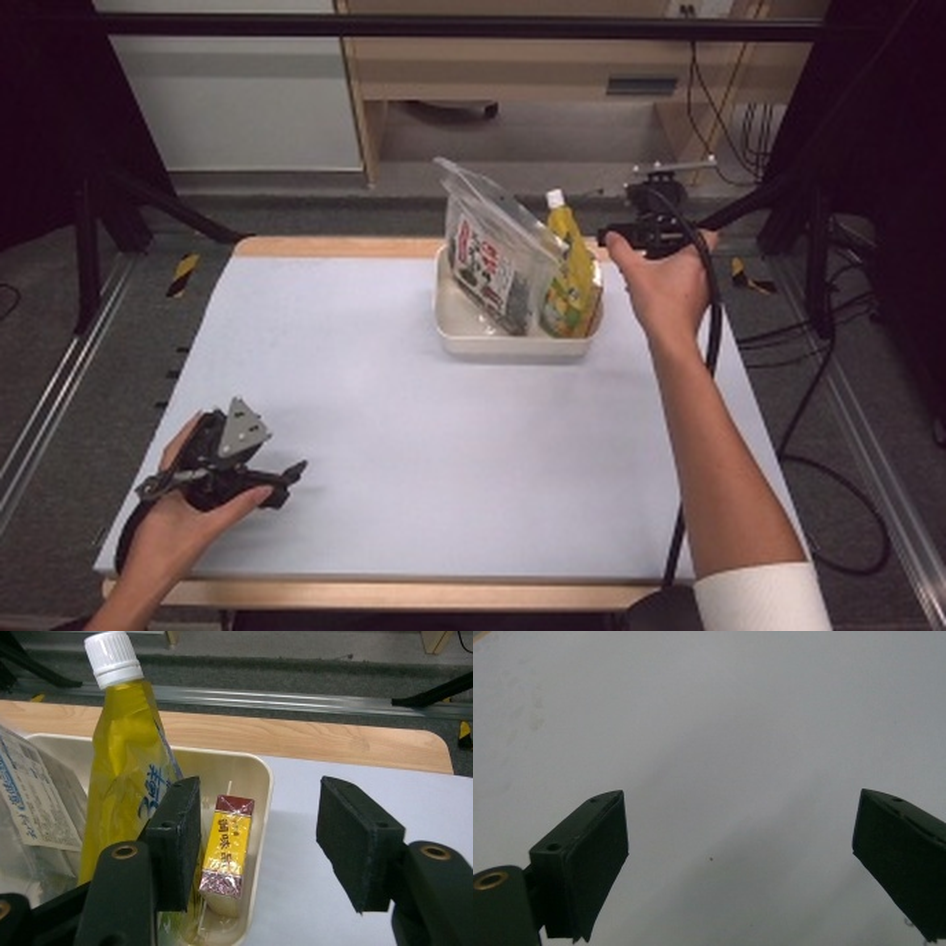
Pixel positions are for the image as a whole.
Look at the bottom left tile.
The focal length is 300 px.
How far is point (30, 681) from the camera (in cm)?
138.8
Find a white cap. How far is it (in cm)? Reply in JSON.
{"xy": [114, 660], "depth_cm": 12.9}
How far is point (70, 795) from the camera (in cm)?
23.9
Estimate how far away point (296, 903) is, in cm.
26.6
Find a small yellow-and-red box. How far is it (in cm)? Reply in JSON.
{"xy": [227, 846], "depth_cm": 17.0}
